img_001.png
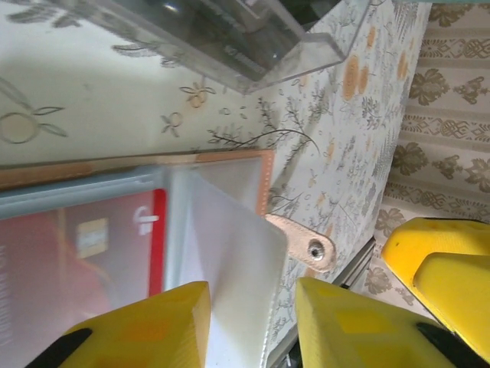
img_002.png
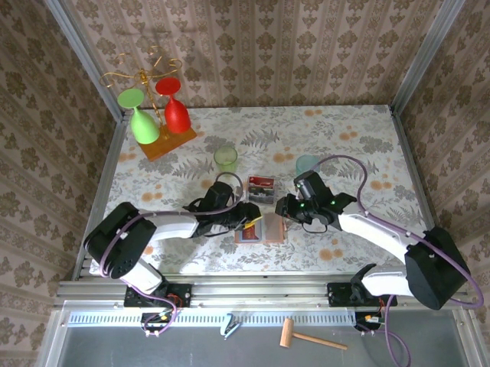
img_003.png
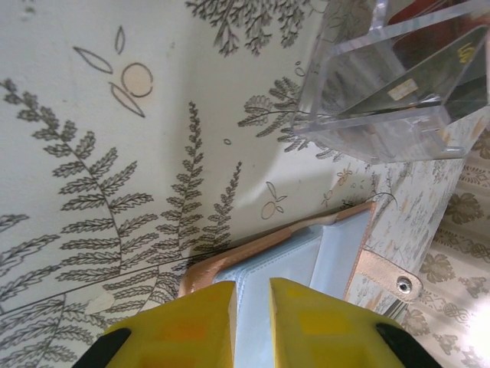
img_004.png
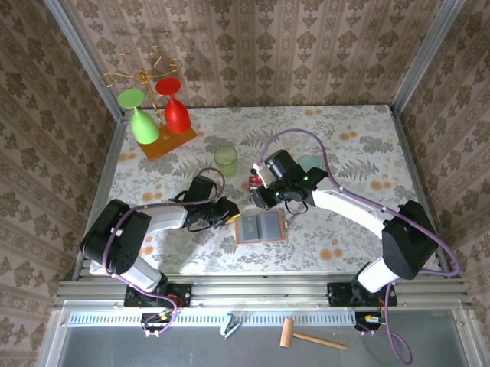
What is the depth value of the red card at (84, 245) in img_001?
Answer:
8.3 centimeters
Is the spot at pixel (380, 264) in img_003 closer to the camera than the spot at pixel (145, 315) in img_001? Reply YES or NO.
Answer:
NO
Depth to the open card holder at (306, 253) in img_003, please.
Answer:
13.7 centimeters
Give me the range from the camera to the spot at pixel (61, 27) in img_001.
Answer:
7.7 centimeters
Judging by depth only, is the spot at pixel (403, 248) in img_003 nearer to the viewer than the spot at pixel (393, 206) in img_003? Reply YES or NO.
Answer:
NO
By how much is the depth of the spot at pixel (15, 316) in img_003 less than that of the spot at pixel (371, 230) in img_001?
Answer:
52.1 centimeters
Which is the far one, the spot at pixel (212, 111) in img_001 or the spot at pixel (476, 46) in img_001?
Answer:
the spot at pixel (476, 46) in img_001
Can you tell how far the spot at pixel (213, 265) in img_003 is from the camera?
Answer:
9.8 centimeters
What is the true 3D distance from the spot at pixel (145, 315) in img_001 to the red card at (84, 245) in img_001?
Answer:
2.9 centimeters
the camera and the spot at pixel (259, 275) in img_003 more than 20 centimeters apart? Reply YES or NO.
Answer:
NO
